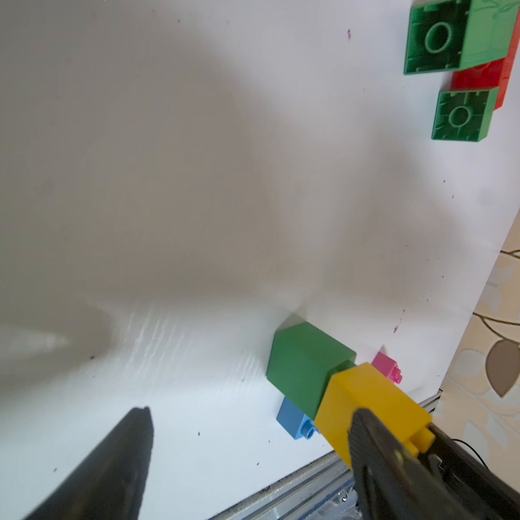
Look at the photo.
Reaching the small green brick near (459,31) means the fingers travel 11cm right, 12cm up and 13cm forward.
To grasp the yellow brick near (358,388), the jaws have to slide right.
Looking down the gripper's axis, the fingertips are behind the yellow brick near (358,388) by 4cm.
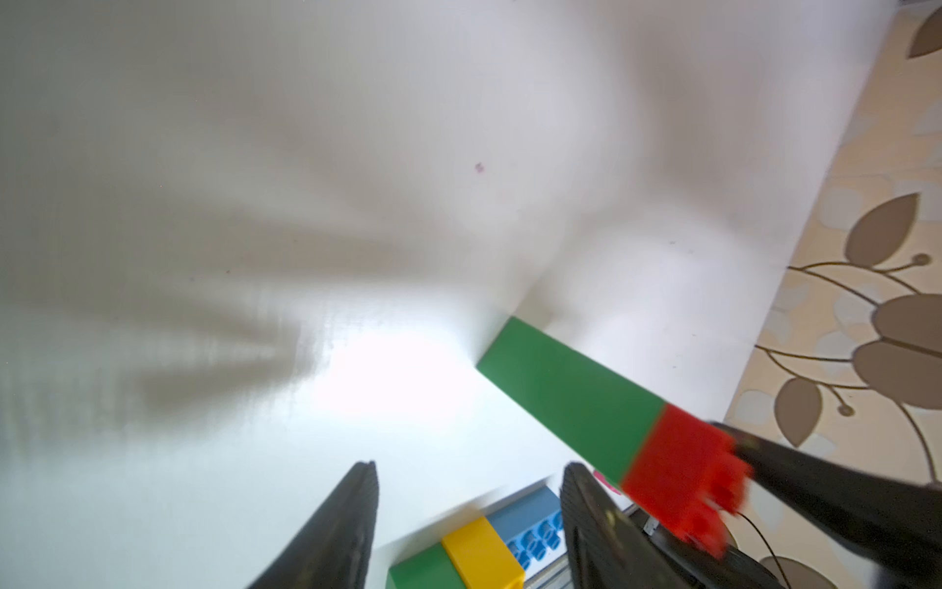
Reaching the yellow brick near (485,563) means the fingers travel 1cm right, 12cm down and 4cm forward.
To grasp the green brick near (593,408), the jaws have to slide right.
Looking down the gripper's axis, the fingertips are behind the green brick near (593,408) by 3cm.
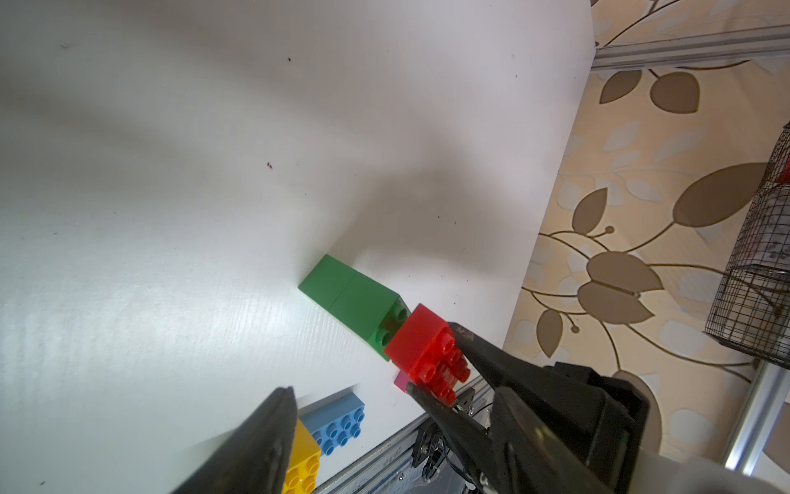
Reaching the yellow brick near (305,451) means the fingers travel 6cm left, 13cm down and 5cm forward.
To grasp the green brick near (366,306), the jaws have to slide left.
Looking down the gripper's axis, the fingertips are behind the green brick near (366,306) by 7cm.
